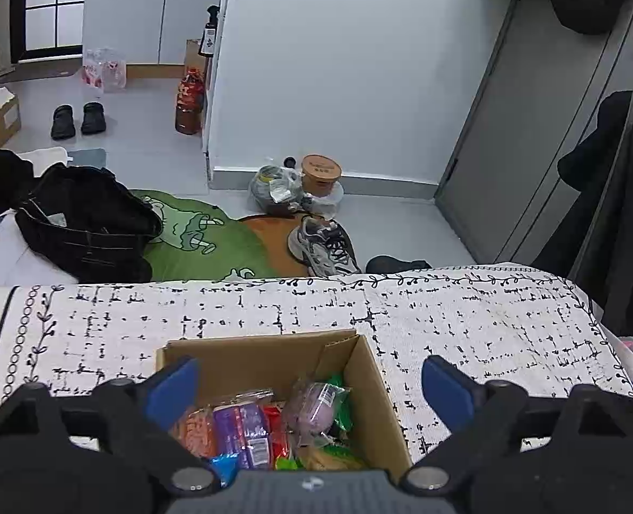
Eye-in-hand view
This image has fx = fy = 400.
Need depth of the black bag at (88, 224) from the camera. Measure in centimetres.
Approximately 85.5 cm.
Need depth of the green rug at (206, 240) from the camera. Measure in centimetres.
Approximately 115.4 cm.
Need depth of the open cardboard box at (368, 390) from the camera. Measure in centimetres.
Approximately 29.3 cm.
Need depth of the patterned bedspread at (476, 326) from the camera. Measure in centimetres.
Approximately 45.4 cm.
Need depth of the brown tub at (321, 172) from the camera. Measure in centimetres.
Approximately 129.5 cm.
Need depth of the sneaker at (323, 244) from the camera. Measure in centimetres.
Approximately 110.2 cm.
